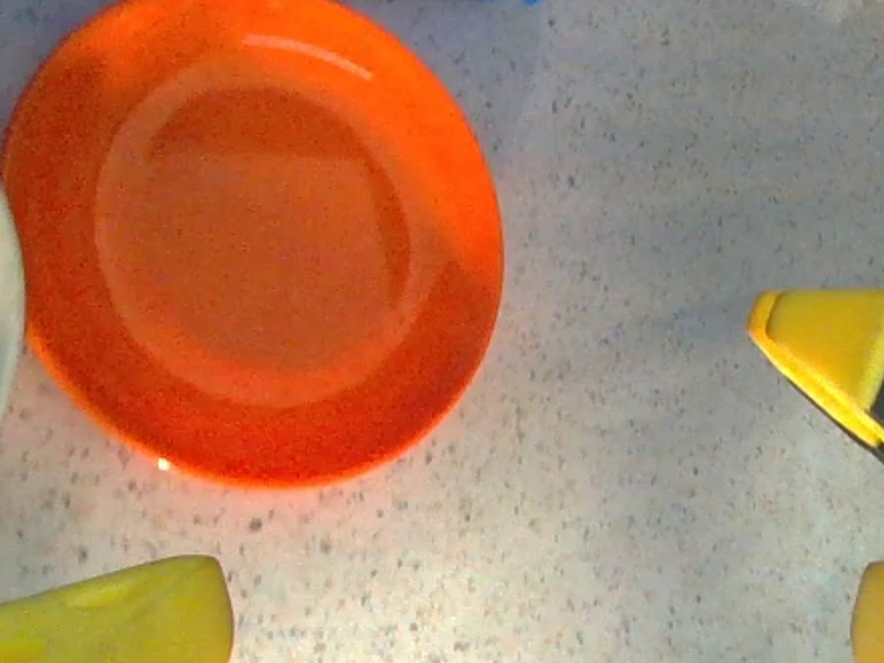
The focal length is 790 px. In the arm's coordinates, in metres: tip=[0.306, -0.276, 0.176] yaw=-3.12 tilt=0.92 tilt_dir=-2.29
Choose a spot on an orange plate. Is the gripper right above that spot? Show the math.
Orange plate: at (254, 201)
Where the gripper would land: (154, 507)
Gap right in the picture ≈ 0.021 m
Gap up in the picture ≈ 0.090 m
Picture right, in the arm's axes = (cos(yaw), sin(yaw)) = (cos(-3.12), sin(-3.12)) = (-1.000, -0.022)
Picture up, in the arm's axes = (-sin(yaw), cos(yaw)) = (0.022, -1.000)
Move = gap right × picture right + gap up × picture up = 0.021 × (-1.000, -0.022) + 0.090 × (0.022, -1.000) = (-0.019, -0.090) m
Target = tip + move = (0.306, -0.276) + (-0.019, -0.090) = (0.287, -0.366) m
Distance to move = √((-0.019)² + (-0.090)²) = 0.092 m
Lined up (within 0.02 m)? 0.092 ≥ 0.02, so no
